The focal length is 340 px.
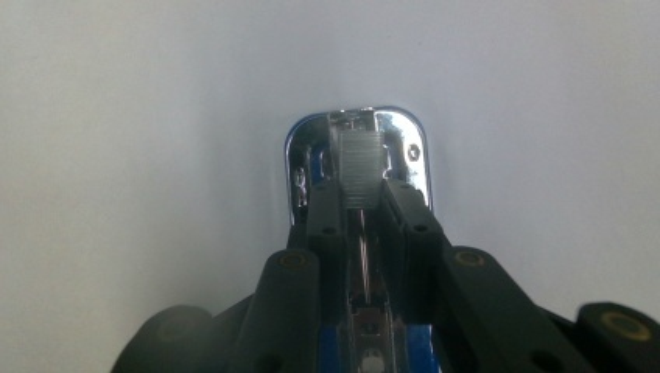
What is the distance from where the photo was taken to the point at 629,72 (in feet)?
0.436

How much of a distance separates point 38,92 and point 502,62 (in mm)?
207

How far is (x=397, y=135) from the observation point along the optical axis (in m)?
0.124

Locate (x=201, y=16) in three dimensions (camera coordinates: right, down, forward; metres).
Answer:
(-0.057, -0.076, 0.149)

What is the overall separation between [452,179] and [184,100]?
0.121m

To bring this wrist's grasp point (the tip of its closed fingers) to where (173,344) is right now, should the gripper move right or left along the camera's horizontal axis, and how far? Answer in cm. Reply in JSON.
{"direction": "left", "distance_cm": 3.4}

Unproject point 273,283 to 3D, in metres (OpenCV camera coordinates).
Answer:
(-0.011, 0.018, 0.063)

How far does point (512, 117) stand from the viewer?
13.7cm

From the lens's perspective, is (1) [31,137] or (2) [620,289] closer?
(2) [620,289]

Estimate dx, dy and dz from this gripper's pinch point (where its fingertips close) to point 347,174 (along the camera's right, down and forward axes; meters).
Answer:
(-0.004, -0.010, -0.016)

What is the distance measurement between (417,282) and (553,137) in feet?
0.334

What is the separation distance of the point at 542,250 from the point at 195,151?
0.152 meters

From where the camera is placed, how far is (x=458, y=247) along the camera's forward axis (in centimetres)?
7.4

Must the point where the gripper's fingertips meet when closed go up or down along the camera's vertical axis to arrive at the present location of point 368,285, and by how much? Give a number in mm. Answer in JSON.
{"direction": "down", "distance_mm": 22}

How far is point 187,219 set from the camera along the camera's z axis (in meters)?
0.150

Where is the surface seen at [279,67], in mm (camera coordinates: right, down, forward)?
(-22, -51, 146)

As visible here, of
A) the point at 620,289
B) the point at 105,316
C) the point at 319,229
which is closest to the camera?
the point at 319,229

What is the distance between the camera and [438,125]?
140 millimetres

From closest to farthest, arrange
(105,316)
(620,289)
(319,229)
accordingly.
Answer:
(319,229) < (620,289) < (105,316)

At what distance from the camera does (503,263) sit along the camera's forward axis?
0.452ft

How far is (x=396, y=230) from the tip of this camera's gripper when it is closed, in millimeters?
34

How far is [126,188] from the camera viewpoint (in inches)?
6.01

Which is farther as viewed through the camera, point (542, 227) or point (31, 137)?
point (31, 137)

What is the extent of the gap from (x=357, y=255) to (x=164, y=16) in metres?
0.138

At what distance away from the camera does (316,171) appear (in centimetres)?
12.4

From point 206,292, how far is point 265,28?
0.390 feet
